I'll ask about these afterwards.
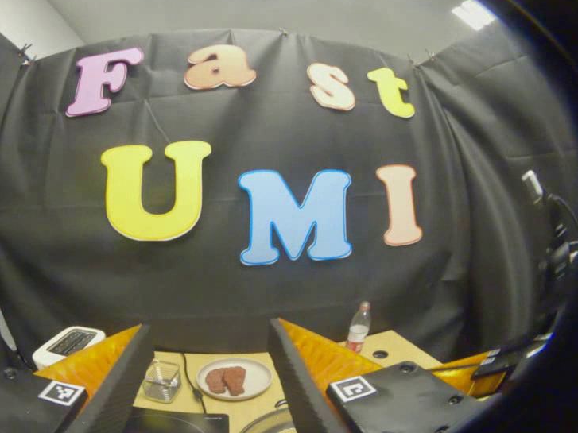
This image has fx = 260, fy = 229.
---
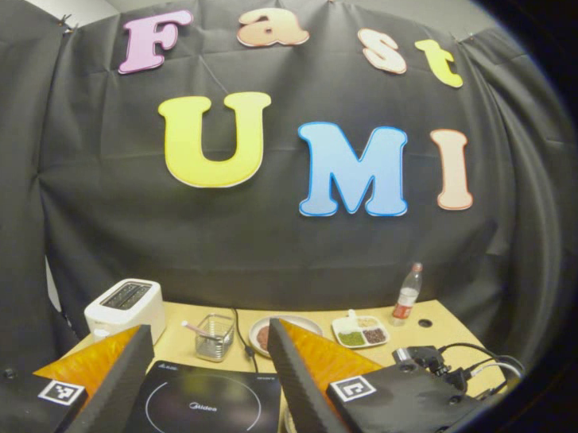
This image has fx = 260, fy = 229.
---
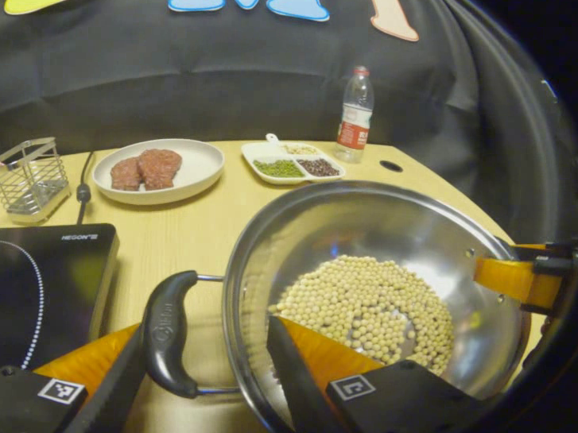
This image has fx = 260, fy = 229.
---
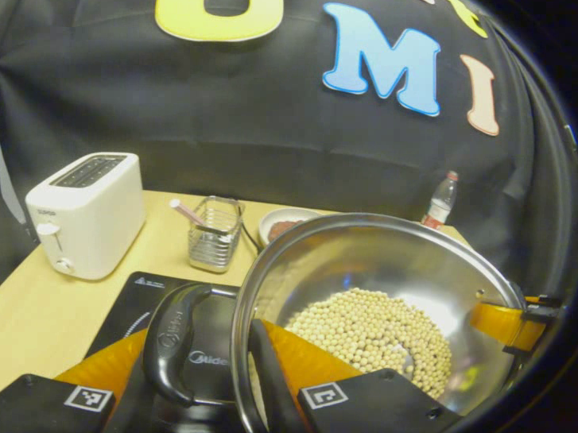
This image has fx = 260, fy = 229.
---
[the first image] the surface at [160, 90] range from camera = 0.675 meters
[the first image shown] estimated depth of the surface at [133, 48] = 0.629 meters
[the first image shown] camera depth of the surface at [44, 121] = 0.529 meters
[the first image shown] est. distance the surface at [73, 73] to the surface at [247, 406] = 1.383 meters
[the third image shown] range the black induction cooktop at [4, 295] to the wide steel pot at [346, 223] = 0.317 meters
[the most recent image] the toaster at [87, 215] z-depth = 0.276 meters
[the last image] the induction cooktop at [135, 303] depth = 0.280 meters
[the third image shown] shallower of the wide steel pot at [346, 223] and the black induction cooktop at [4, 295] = The black induction cooktop
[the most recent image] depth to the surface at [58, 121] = 0.424 meters
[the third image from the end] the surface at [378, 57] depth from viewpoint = 0.689 meters
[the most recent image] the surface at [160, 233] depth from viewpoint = 0.490 meters
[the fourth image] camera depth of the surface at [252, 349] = 0.117 meters
